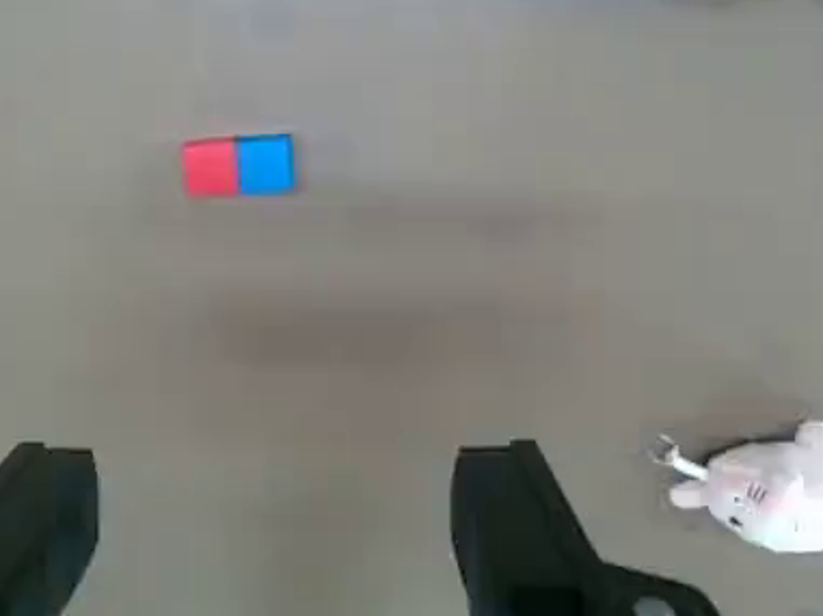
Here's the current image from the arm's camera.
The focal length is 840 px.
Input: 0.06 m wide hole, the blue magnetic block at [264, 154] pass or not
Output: Yes.
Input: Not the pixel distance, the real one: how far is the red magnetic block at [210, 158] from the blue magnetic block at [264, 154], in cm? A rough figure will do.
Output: It comes to 4 cm.
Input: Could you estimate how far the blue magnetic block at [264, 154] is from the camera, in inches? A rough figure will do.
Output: Roughly 22 in from the viewpoint.
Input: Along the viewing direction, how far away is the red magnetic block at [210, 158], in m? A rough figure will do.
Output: The depth is 0.57 m.
